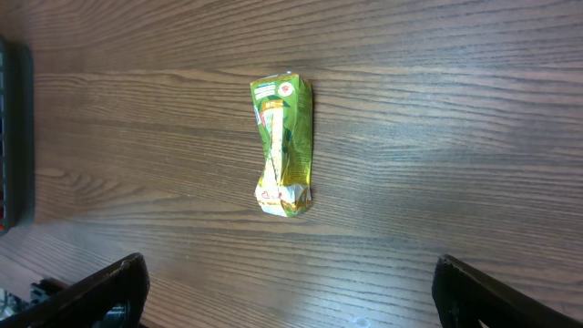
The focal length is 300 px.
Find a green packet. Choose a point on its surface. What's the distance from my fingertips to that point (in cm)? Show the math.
Where the fingertips would meet: pixel (288, 271), depth: about 9.5 cm
Green packet: pixel (280, 91), depth: about 28.0 cm
Ahead = object depth - fingertip depth = 28.0 - 9.5 = 18.5 cm
Right of the fingertips: about -0.8 cm
Down from the fingertips: about -10.2 cm
Distance = sqrt(ahead^2 + right^2 + down^2) = sqrt(18.5^2 + (-0.8)^2 + (-10.2)^2) = 21.1 cm
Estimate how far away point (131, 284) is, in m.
0.09
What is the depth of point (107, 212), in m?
0.45
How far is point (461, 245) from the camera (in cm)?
26.3
